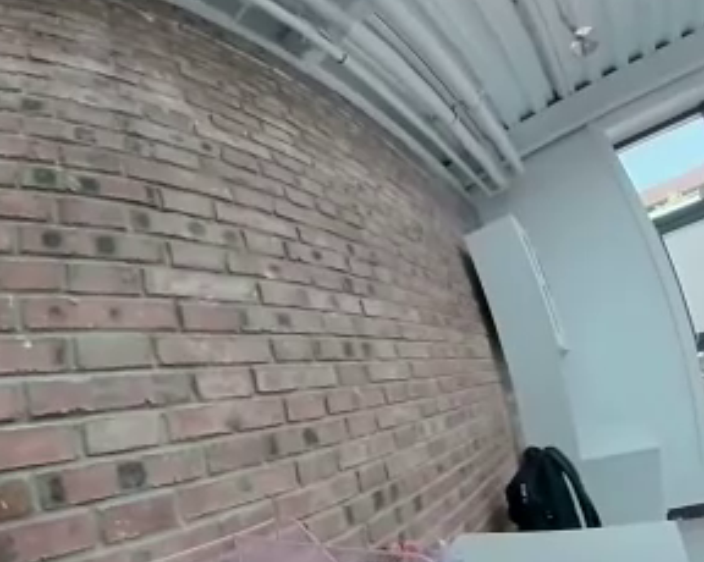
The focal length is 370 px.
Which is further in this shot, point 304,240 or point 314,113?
point 314,113

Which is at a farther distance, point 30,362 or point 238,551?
point 238,551

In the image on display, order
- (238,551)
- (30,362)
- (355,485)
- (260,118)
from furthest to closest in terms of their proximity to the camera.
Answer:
1. (260,118)
2. (355,485)
3. (238,551)
4. (30,362)

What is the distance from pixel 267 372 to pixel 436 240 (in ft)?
4.48

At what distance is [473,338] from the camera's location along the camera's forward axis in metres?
1.72

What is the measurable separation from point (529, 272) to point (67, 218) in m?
1.87

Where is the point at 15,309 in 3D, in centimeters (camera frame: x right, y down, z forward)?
(-40.9, 0.7, 33.9)

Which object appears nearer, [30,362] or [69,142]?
[30,362]

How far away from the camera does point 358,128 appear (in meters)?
1.71

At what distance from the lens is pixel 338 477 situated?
2.216ft

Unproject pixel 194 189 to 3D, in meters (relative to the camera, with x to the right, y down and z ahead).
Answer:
(-0.296, -0.196, 0.707)

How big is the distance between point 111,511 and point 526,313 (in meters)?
1.88

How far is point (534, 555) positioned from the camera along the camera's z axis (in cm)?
77.3

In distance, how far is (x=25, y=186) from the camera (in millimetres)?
423

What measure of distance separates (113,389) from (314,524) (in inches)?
17.11

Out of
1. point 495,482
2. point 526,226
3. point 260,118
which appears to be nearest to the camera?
point 260,118

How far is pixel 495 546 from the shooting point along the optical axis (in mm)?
876

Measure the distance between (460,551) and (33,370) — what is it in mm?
1101

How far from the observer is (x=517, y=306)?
6.107ft

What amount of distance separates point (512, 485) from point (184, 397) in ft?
4.02

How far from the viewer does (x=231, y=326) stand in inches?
24.42

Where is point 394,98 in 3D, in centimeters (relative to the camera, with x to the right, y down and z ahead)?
(23.6, -87.3, 187.8)

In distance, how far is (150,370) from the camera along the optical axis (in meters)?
0.46
